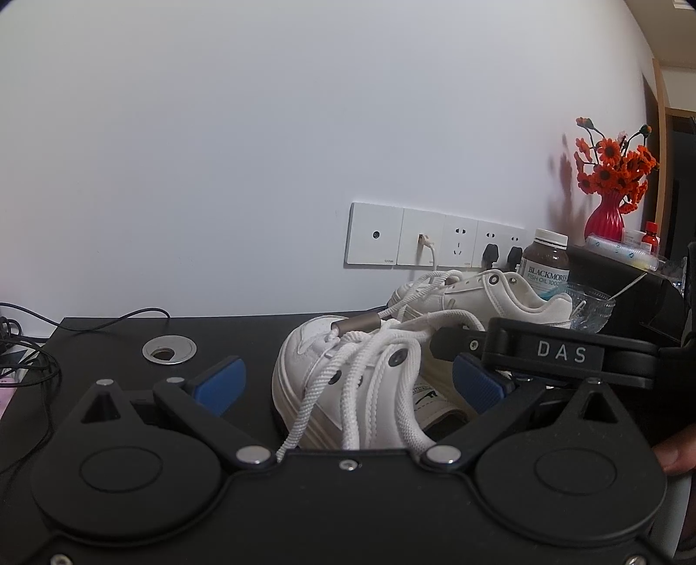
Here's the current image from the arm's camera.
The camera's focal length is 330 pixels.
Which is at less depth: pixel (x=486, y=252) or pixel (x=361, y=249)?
pixel (x=361, y=249)
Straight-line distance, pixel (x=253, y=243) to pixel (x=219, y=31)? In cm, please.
30.7
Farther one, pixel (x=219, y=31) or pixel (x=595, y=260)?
pixel (x=595, y=260)
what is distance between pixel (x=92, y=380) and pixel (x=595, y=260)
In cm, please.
78.2
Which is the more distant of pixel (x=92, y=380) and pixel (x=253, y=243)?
pixel (x=253, y=243)
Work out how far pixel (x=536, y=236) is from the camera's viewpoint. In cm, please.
54.7
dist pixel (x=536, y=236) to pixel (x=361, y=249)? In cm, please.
35.0
